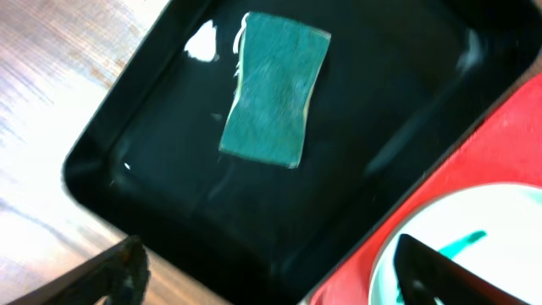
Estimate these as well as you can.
forward reach from the fingertips to the tray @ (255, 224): 106 mm
lateral and vertical fingertip move to the sponge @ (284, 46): Right by 8 mm, up by 57 mm
forward gap from fingertips along the gripper's axis to the sponge: 109 mm
the tray horizontal side vs hand: Left
